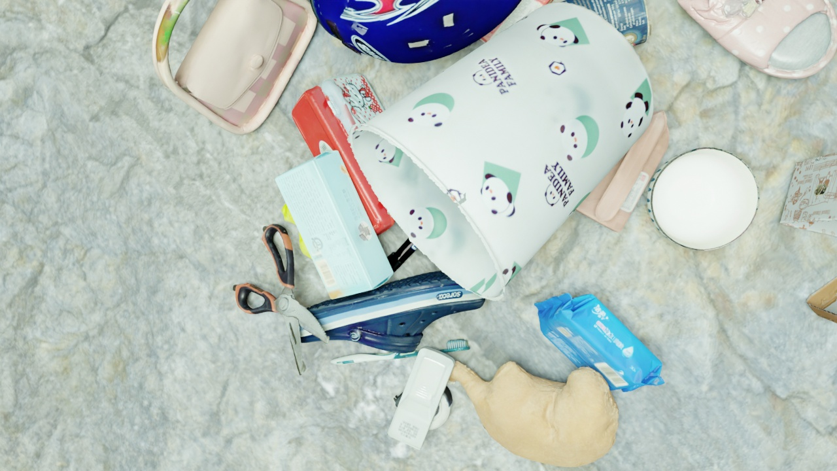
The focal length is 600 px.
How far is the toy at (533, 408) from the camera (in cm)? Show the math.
Opposite edges: (450, 380), (611, 393)
Real size across the line of sight ~ 20.1 cm
Size in pixels = sqrt((611 - 450)**2 + (393 - 380)**2) = 162 px
Depth = focal length * real size / size in pixels = 600 * 20.1 / 162 = 74.4 cm
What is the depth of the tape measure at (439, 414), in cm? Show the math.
Opposite edges: (394, 402), (452, 402)
Real size across the line of sight ~ 7.7 cm
Size in pixels = 452 - 394 = 58 px
Depth = focal length * real size / size in pixels = 600 * 7.7 / 58 = 79.7 cm
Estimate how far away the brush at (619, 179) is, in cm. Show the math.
Opposite edges: (665, 114), (583, 214)
Real size across the line of sight ~ 15.4 cm
Size in pixels = sqrt((665 - 583)**2 + (214 - 114)**2) = 129 px
Depth = focal length * real size / size in pixels = 600 * 15.4 / 129 = 71.6 cm
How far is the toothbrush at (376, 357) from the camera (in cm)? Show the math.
Opposite edges: (331, 361), (469, 343)
Real size across the line of sight ~ 18.5 cm
Size in pixels = sqrt((469 - 331)**2 + (361 - 343)**2) = 139 px
Depth = focal length * real size / size in pixels = 600 * 18.5 / 139 = 79.9 cm
